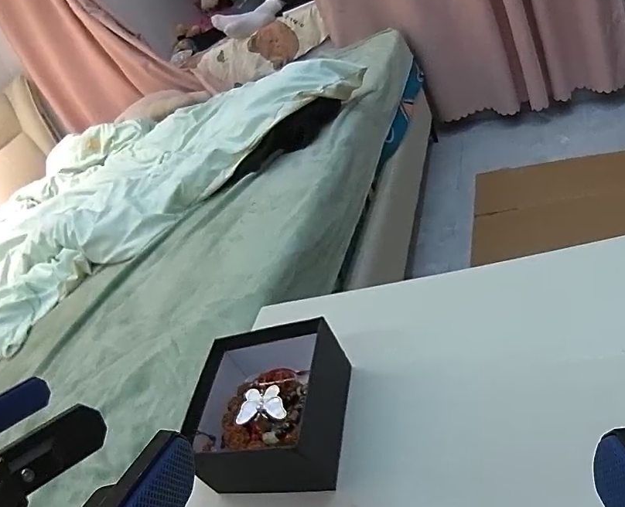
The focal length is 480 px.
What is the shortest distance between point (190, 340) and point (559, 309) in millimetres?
377

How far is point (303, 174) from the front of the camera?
2.541 feet

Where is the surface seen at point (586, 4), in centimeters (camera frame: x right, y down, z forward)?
(84.1, -84.6, 120.9)

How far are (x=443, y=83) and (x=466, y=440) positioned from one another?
5.061 feet

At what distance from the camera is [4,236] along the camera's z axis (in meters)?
1.175

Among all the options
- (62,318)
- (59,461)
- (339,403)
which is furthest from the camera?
(62,318)

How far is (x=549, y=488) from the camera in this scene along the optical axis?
221mm

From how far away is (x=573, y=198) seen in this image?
109.3 centimetres

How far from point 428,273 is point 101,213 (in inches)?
29.66

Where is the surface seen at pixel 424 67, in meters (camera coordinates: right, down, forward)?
(0.373, -0.668, 1.571)

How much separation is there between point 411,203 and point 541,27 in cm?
81.7

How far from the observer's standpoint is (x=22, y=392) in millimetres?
222

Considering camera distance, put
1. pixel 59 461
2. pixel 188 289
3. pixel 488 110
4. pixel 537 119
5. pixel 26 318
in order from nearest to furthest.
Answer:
pixel 59 461
pixel 188 289
pixel 26 318
pixel 537 119
pixel 488 110

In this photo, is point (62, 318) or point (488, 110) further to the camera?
point (488, 110)

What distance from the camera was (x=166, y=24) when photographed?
7.191 feet

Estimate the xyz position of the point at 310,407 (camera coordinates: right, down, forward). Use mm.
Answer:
(-3, 97, 292)

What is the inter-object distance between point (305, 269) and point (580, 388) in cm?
40.1

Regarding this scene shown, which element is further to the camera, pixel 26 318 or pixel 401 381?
pixel 26 318

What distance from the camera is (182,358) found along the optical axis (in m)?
0.492

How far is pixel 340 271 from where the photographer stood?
0.754 metres

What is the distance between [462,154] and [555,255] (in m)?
1.271

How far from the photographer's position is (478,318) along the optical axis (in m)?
0.352
